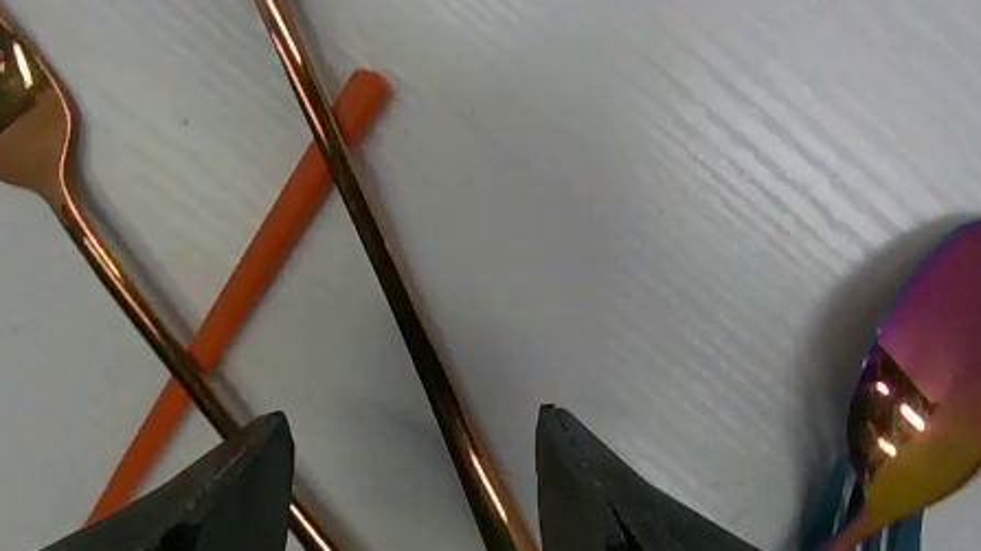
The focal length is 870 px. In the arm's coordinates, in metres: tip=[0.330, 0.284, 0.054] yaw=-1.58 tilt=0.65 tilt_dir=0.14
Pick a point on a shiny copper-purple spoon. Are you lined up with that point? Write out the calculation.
Shiny copper-purple spoon: at (944, 376)
Going straight down, the gripper lands at: (431, 383)
Offset right in the image ≈ 0.093 m
Offset up in the image ≈ 0.006 m
Image right, in the arm's axes = (cos(yaw), sin(yaw)) = (cos(-1.58), sin(-1.58)) = (-0.009, -1.000)
Image up, in the arm's axes = (-sin(yaw), cos(yaw)) = (1.000, -0.009)
Move = offset right * image right + offset up * image up = 0.093 * (-0.009, -1.000) + 0.006 * (1.000, -0.009) = (0.005, -0.093) m
Goal = tip + move = (0.330, 0.284) + (0.005, -0.093) = (0.335, 0.191) m
Distance to move = sqrt(0.005^2 + (-0.093)^2) = 0.093 m
Lined up (within 0.02 m)? 0.093 >= 0.02, so no
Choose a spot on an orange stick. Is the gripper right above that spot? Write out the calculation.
Orange stick: at (244, 290)
Going straight down, the gripper lands at: (431, 383)
Offset right in the image ≈ -0.037 m
Offset up in the image ≈ 0.020 m
Image right, in the arm's axes = (cos(yaw), sin(yaw)) = (cos(-1.58), sin(-1.58)) = (-0.009, -1.000)
Image up, in the arm's axes = (-sin(yaw), cos(yaw)) = (1.000, -0.009)
Move = offset right * image right + offset up * image up = -0.037 * (-0.009, -1.000) + 0.020 * (1.000, -0.009) = (0.020, 0.037) m
Goal = tip + move = (0.330, 0.284) + (0.020, 0.037) = (0.350, 0.321) m
Distance to move = sqrt(0.020^2 + 0.037^2) = 0.042 m
Lined up (within 0.02 m)? 0.042 >= 0.02, so no
